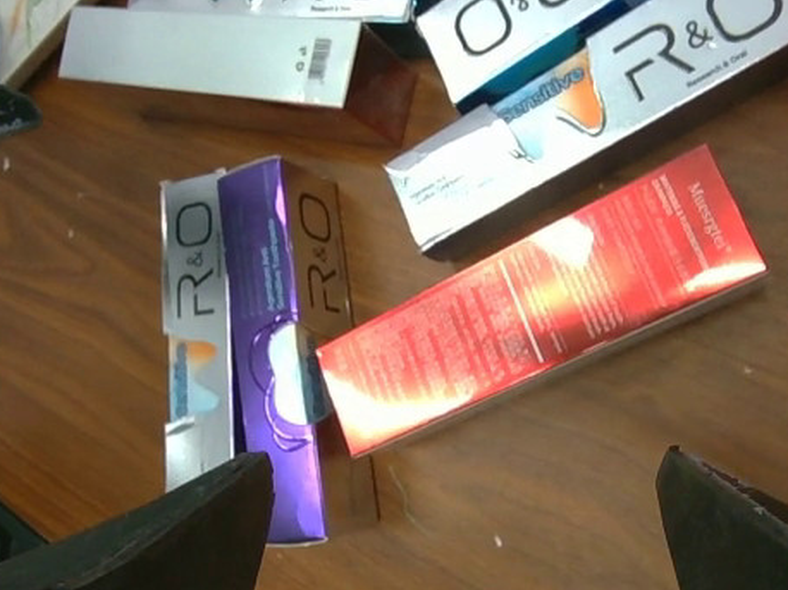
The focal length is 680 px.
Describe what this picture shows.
Several shiny cartons in red, purple and silver, some marked R&O, lie on a brown wood-look surface, with dark gripper fingers at the bottom edge.
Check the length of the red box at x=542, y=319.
7.6 inches.
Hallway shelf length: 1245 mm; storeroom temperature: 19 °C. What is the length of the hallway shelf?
The hallway shelf is 1245 mm long.
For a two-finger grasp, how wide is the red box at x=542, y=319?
2.2 inches.
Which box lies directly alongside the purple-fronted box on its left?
A silver R&O box lies next to it on the left.
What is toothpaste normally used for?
It is used with a brush to clean teeth.
